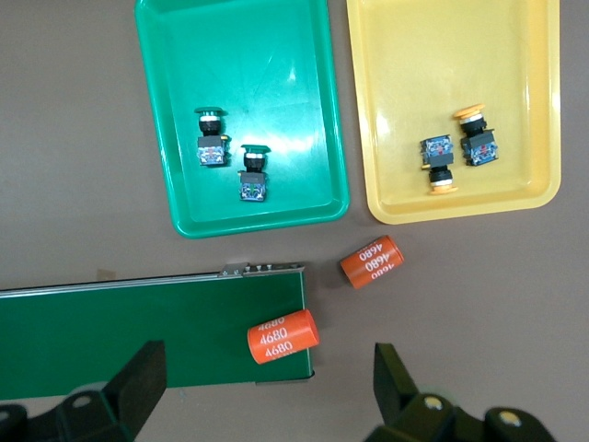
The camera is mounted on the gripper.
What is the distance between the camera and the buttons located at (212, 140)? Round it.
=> 0.48 meters
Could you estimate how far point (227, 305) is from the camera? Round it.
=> 0.47 meters
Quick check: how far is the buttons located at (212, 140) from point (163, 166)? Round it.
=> 0.08 meters
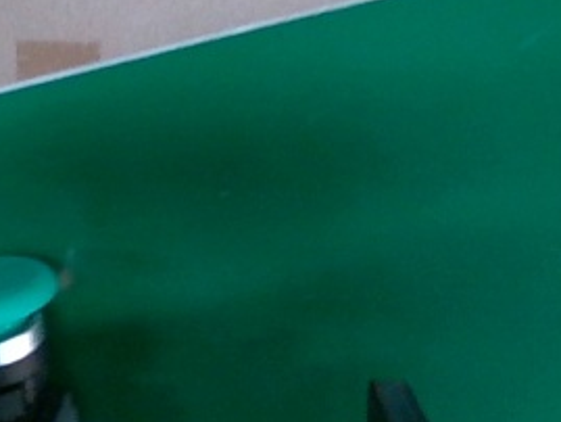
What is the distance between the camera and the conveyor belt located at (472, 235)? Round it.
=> 0.21 meters
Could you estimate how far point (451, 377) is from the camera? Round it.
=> 0.22 meters
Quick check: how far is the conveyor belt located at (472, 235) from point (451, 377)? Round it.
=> 0.04 meters
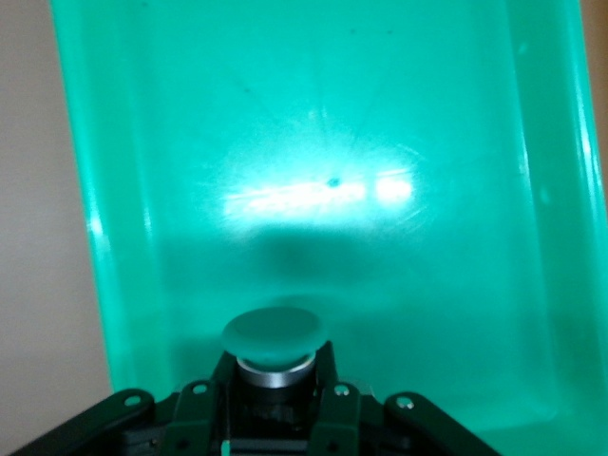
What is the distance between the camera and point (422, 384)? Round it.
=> 0.20 meters
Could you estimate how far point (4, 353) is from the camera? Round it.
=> 0.21 meters
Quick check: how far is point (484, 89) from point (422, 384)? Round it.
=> 0.17 meters
